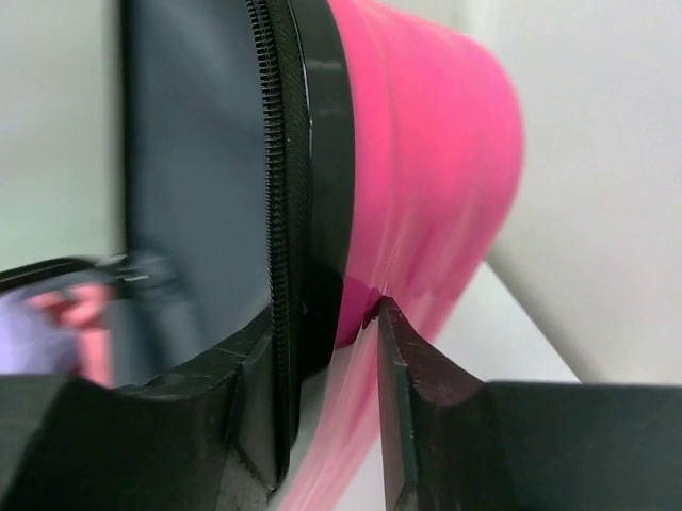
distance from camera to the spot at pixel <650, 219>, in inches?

15.6

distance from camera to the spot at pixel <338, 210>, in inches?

4.6

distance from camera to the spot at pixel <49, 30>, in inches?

16.1

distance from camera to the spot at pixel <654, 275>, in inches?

16.1

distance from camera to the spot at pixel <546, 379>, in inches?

20.8

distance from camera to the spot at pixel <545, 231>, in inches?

21.4

